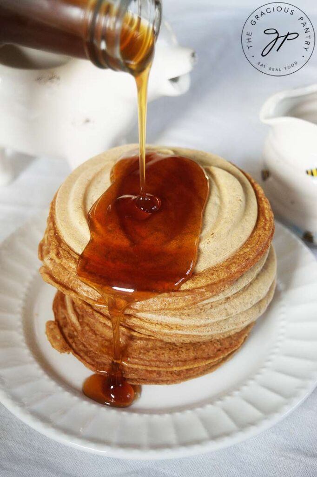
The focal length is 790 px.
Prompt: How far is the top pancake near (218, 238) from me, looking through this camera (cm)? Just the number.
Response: 39.9

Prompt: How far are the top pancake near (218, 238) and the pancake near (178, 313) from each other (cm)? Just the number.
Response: 4.3

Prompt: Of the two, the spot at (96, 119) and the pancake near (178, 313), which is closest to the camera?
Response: pancake near (178, 313)

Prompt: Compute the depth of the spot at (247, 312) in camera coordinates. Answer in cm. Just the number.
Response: 41.5

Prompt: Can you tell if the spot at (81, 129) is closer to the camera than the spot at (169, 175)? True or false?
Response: False

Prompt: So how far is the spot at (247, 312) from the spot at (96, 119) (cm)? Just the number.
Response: 17.5

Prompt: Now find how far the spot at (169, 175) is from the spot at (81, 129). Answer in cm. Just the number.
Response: 11.1

